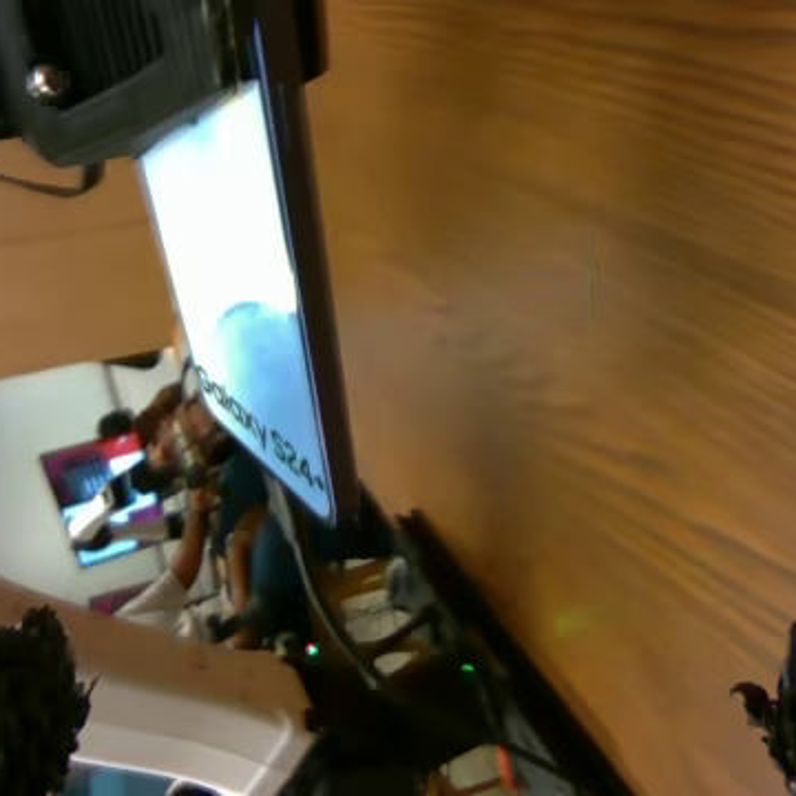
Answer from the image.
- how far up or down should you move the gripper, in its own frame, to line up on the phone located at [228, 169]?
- up by 5.4cm
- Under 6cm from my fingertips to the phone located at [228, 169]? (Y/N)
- N
